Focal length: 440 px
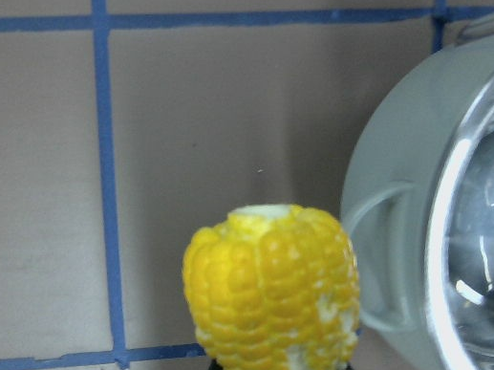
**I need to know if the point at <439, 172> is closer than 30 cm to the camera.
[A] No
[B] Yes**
B

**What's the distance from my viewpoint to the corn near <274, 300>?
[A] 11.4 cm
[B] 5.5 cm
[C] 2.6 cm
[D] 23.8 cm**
A

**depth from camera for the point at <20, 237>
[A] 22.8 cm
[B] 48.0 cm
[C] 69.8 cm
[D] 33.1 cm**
D

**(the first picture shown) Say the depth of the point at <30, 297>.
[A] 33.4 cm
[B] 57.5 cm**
A

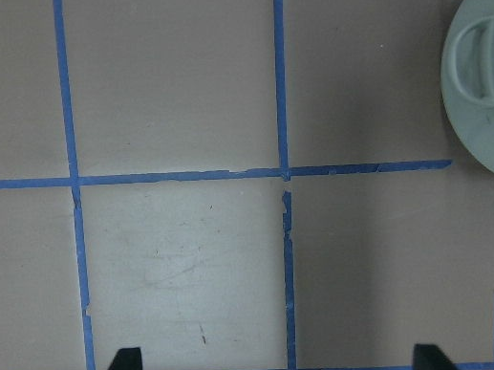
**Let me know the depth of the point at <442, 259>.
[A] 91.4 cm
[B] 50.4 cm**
B

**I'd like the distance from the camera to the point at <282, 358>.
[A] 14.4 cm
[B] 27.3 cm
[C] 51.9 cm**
C

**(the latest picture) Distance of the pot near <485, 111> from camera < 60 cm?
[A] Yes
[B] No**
A

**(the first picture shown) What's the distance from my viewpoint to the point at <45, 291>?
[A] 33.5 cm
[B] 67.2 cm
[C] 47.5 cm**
A

